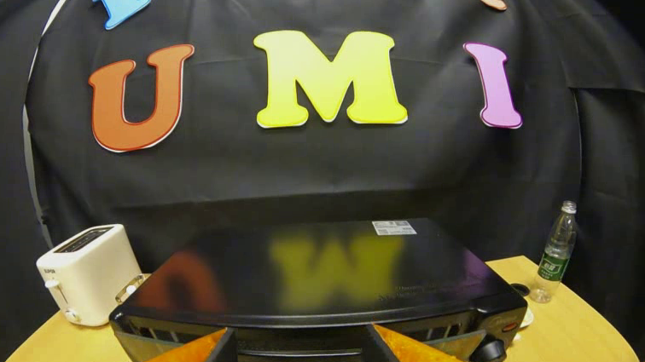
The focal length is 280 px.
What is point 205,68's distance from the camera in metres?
0.513

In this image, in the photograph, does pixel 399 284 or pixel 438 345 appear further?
pixel 399 284

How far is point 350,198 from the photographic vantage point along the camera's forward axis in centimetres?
56.3

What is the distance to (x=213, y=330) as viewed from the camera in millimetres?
134

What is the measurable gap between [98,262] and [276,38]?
61.4 centimetres

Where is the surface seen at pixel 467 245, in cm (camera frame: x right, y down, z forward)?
(38.2, 17.4, 61.7)

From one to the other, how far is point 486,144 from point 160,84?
2.547 ft

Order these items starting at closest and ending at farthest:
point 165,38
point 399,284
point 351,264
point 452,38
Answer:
point 399,284 → point 351,264 → point 165,38 → point 452,38

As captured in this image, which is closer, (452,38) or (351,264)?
(351,264)

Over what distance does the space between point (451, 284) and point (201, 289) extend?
0.632ft

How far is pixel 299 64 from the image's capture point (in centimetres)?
53.7

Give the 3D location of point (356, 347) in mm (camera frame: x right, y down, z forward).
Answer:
(24, 117, 139)

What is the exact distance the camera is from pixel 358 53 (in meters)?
0.549

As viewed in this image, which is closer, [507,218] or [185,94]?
[185,94]

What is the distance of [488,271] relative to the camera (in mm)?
186

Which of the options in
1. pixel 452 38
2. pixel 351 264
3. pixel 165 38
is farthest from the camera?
pixel 452 38

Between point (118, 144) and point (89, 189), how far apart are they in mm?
158

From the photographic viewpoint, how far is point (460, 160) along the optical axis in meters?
0.584

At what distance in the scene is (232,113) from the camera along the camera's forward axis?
20.81 inches

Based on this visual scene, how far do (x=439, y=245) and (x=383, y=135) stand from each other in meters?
0.367

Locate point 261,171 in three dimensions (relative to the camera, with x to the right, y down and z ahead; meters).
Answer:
(-0.123, -0.024, 0.542)

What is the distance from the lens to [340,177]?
56.1 cm

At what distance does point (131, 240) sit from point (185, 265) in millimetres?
447
